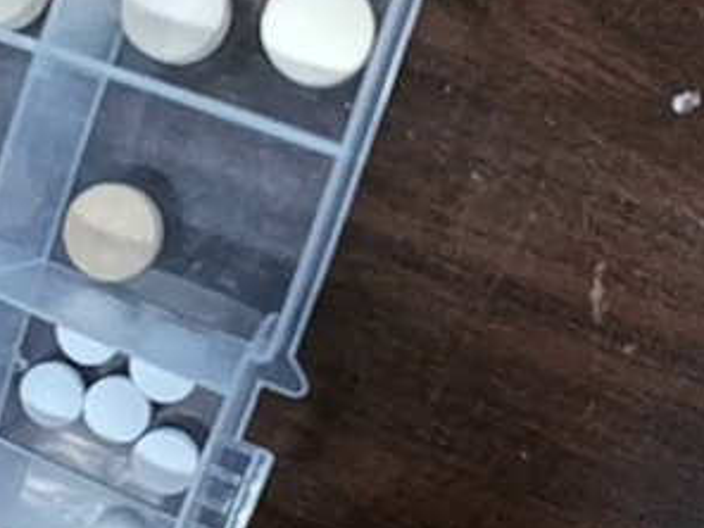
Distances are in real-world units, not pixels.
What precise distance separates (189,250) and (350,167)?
0.069ft

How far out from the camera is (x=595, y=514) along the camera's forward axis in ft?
0.311

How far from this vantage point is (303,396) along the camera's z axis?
0.094 m

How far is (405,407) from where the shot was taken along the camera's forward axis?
0.094 meters

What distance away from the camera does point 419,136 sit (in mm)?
91

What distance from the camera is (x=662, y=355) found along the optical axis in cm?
9.3

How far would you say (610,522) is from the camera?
0.095m

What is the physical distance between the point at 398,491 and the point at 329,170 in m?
0.039

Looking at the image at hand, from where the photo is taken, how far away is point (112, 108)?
0.087 metres

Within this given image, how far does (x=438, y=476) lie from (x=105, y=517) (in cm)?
4.0

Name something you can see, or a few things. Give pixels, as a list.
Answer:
- clear pill box [308, 136]

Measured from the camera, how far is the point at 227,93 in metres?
0.088

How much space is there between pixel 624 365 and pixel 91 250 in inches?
2.48

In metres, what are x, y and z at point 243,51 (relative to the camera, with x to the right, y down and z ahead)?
(-0.012, -0.024, 0.087)

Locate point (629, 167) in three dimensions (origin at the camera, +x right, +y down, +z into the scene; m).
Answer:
(0.033, -0.011, 0.090)
